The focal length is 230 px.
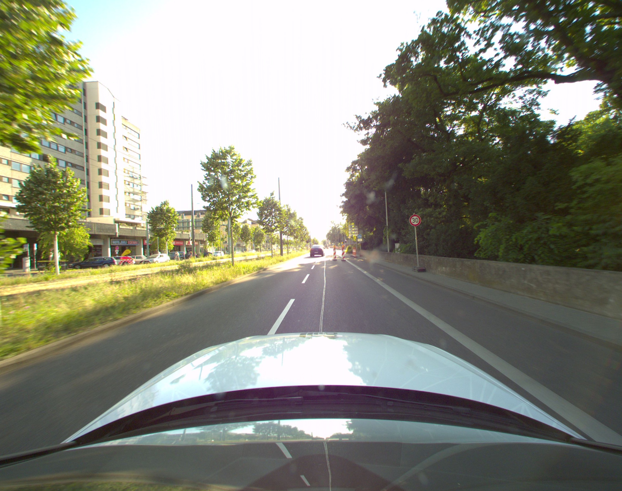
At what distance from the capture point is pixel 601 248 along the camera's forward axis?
4694 millimetres

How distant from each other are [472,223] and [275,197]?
716 inches

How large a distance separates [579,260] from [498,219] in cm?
231

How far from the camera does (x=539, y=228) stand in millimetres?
6900

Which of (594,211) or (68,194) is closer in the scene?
(594,211)

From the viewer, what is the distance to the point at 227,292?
322 inches

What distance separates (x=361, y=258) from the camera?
27750 mm

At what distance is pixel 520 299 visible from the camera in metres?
5.64

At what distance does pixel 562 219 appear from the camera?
583 cm

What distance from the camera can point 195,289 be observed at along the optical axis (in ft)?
25.6

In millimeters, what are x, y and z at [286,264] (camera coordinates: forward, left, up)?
(21053, 2641, -1783)

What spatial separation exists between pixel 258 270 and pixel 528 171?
12.7 meters

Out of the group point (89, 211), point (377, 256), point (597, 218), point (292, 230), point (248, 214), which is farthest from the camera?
point (292, 230)

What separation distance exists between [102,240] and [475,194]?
171 ft

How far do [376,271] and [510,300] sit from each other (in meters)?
7.90

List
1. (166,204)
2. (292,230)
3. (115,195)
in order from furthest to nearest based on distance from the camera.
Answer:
(115,195)
(292,230)
(166,204)

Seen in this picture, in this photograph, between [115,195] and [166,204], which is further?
[115,195]

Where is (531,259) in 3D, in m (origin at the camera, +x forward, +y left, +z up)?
(7.05, -6.56, -0.45)

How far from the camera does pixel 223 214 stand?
13.8m

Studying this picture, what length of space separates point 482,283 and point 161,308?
9.29 metres

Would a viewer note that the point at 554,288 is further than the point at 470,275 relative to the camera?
No

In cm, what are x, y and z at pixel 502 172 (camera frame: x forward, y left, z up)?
(744, -598, 225)

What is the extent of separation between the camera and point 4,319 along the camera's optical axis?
396 cm
